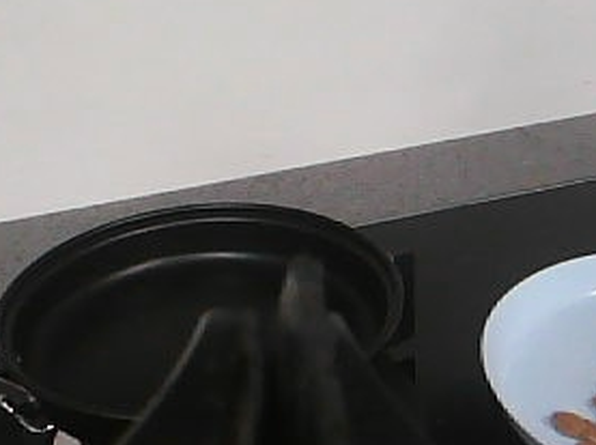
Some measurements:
Operator: Is the camera closer to the spot at 155,263 than to the spot at 231,5? True or false?
Robot: true
Operator: Depth to the spot at 429,147, please. Round it.
Robot: approx. 76 cm
Operator: Find which of the spot at 483,166 and the spot at 590,291 lies farther from the camera.
Robot: the spot at 483,166
Operator: From the camera's point of view, is the spot at 390,177 more than 30 cm away? True or false?
Robot: true
